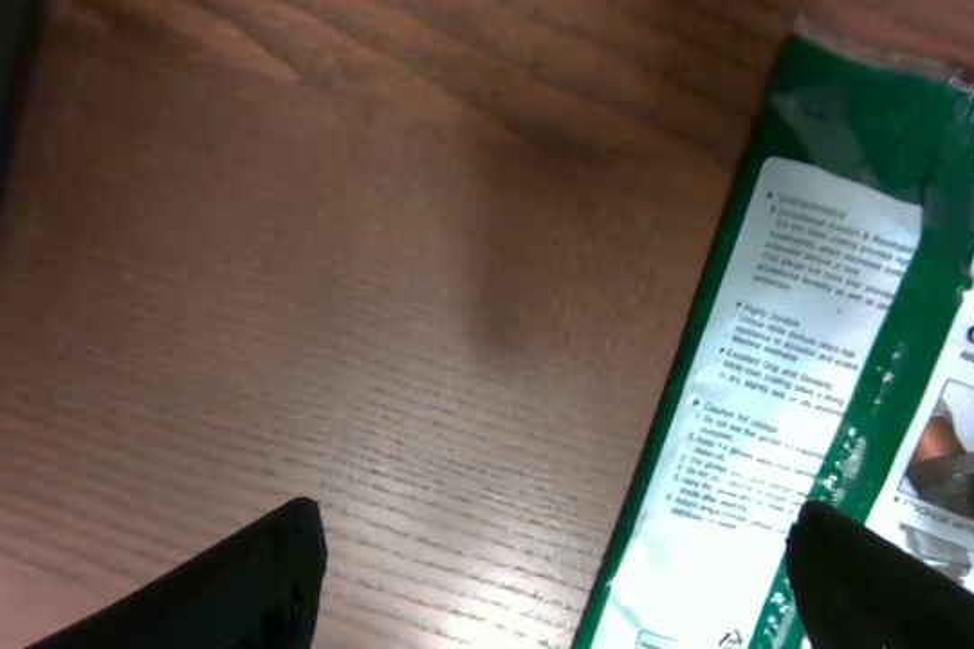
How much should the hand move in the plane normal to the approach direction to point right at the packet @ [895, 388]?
To line the gripper up with the packet @ [895, 388] in its own frame, it should move 10.6 cm to the right and 2.4 cm down.
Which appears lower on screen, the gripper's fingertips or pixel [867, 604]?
Pixel [867, 604] is lower in the 2D image.
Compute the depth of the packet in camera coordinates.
Seen from the camera, the packet lies at a depth of 17.9 cm.
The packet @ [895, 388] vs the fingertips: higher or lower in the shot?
In the shot, the packet @ [895, 388] appears higher than the fingertips.
